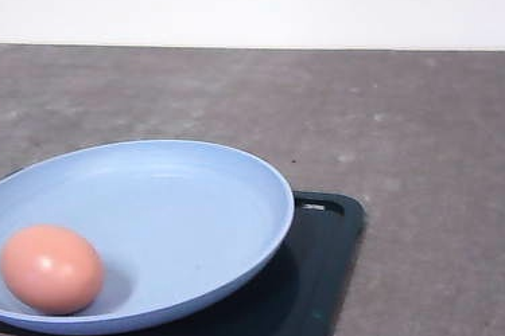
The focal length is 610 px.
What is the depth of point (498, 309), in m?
0.317
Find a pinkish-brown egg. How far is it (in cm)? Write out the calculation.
Position in the image: (53, 268)
Edge pixels: (8, 238), (94, 299)
Size in the image = √((94 - 8)² + (299 - 238)²) = 105 px
Physical size ≈ 5.3 cm
Depth = focal length · physical size / size in the image = 610 · 5.3 / 105 = 30.8 cm
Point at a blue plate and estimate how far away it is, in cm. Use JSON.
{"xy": [193, 203], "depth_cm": 40.8}
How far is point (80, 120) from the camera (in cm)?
57.2
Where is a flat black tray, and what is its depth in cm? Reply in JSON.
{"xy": [286, 320], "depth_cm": 31.2}
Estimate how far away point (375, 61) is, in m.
0.671
